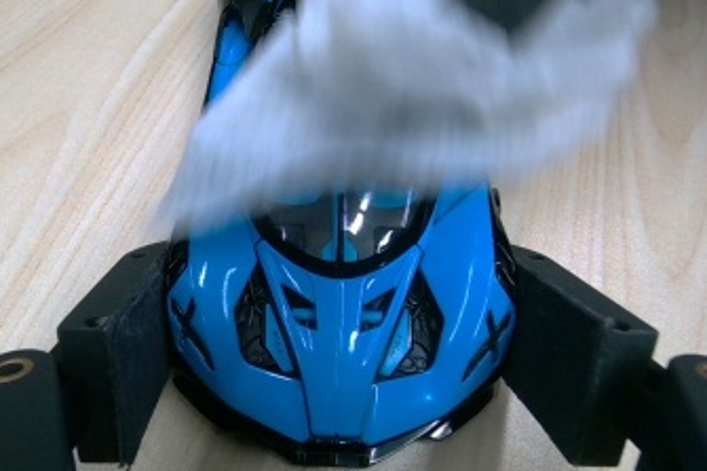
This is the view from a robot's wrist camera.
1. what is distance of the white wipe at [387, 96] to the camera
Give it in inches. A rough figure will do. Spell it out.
Three inches
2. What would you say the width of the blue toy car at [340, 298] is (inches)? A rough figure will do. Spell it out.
Two inches
